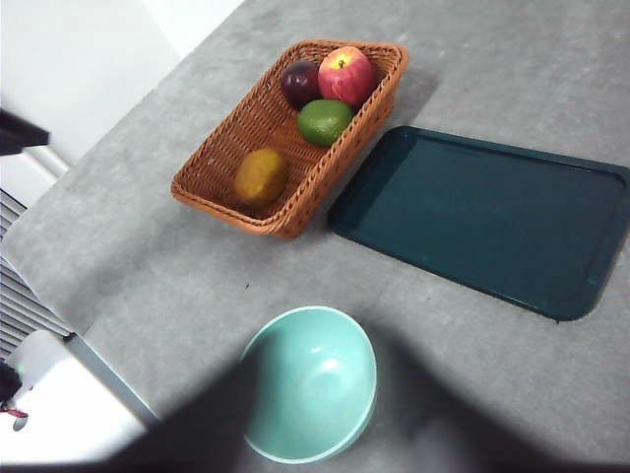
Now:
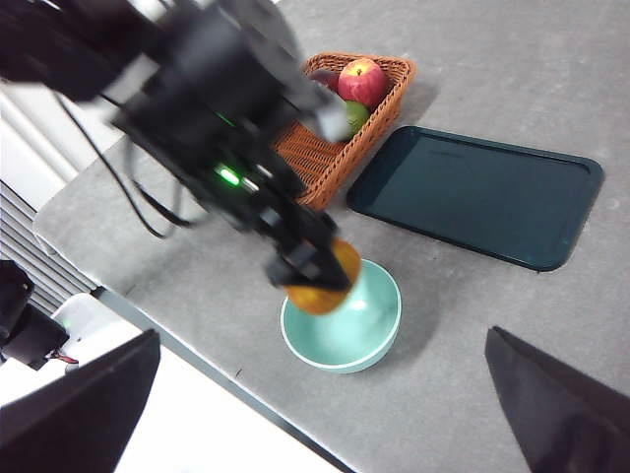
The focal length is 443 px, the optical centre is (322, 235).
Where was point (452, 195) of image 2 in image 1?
[451, 215]
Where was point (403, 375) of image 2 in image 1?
[383, 459]
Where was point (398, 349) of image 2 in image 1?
[379, 422]
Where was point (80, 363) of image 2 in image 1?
[28, 417]
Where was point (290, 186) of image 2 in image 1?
moved
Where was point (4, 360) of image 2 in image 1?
out of view
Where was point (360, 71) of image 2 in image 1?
[343, 62]
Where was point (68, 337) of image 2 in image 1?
[20, 385]
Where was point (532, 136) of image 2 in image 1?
[552, 136]
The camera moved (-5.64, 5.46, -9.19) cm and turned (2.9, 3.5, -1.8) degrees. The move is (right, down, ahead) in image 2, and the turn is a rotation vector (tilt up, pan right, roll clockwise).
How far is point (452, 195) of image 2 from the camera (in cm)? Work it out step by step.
Match in image 1: (451, 215)
Lens distortion: small
Corrected for the turn = (451, 215) rotated by (-2.9, -3.5, 1.8) degrees = (422, 241)
Disparity in y = 241 - 195 = 46 px
Pixels from centre = 241 - 235 = 6 px
Depth = (focal length * move down - pixels from centre * move ahead) / disparity = (443 * 5.46 - 6 * (-9.19)) / 46 = (2418.78 - (-55.14)) / 46 = 2473.92 / 46 = 53.8 cm
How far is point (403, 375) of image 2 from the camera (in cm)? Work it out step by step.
Match in image 1: (383, 459)
Lens distortion: small
Corrected for the turn = (383, 459) rotated by (-2.9, -3.5, 1.8) degrees = (349, 488)
Disparity in y = 488 - 375 = 113 px
Pixels from centre = 488 - 235 = 253 px
Depth = (focal length * move down - pixels from centre * move ahead) / disparity = (443 * 5.46 - 253 * (-9.19)) / 113 = (2418.78 - (-2325.07)) / 113 = 4743.85 / 113 = 42.0 cm
